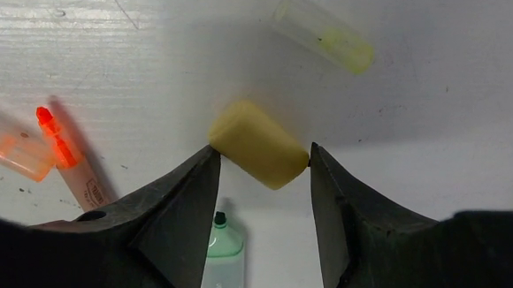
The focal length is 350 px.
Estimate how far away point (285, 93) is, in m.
0.143
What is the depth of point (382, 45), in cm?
13.7
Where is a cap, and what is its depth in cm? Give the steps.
Location: (299, 18)
Edge pixels: (278, 7), (372, 60)
Span in the image = sqrt((372 - 278)^2 + (60 - 7)^2) = 108 px
True span ≈ 4.0 cm
Depth = focal length * true span / span in the image = 350 * 4.0 / 108 = 13.0 cm
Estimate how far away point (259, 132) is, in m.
0.136
